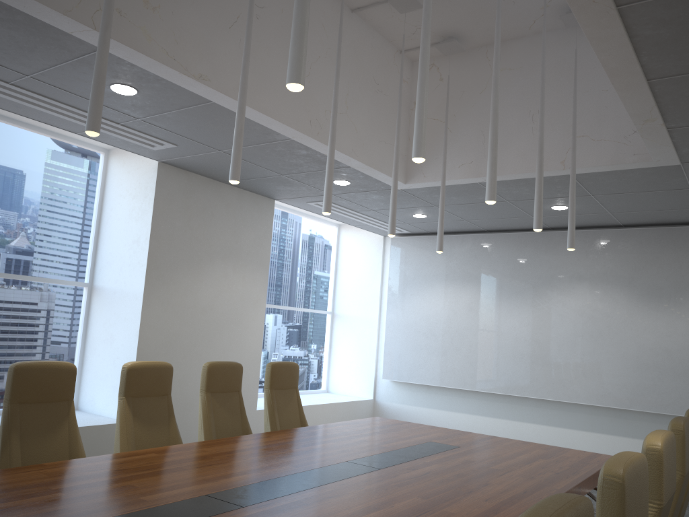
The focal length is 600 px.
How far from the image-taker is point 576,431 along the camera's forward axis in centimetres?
851

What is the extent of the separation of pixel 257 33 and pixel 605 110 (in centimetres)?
339

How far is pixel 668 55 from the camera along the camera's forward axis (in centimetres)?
356

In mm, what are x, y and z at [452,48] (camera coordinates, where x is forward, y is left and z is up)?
(6532, -1182, 2294)

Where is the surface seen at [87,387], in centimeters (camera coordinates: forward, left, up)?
(695, 300, -150)

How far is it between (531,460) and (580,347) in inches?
178

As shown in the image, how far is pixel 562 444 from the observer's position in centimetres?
860

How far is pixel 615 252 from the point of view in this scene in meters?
8.36

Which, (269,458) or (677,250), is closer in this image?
(269,458)

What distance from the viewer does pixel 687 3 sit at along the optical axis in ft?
9.91

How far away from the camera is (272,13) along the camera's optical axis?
5110 mm

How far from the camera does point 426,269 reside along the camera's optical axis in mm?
10022

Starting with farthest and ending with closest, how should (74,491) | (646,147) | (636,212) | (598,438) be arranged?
(598,438)
(636,212)
(646,147)
(74,491)

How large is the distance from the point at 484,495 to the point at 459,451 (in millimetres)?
1277

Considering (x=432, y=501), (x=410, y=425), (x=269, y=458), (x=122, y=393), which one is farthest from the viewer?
(x=410, y=425)

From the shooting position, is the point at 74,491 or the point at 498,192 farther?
the point at 498,192

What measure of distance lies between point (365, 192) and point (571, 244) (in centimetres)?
284

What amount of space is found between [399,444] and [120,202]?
447cm

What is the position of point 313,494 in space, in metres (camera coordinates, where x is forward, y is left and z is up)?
(3.06, 0.16, -1.21)

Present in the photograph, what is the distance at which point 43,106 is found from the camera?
527 cm

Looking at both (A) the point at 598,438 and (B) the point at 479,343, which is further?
(B) the point at 479,343

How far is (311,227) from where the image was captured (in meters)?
10.7

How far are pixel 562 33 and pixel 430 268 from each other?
4645 millimetres
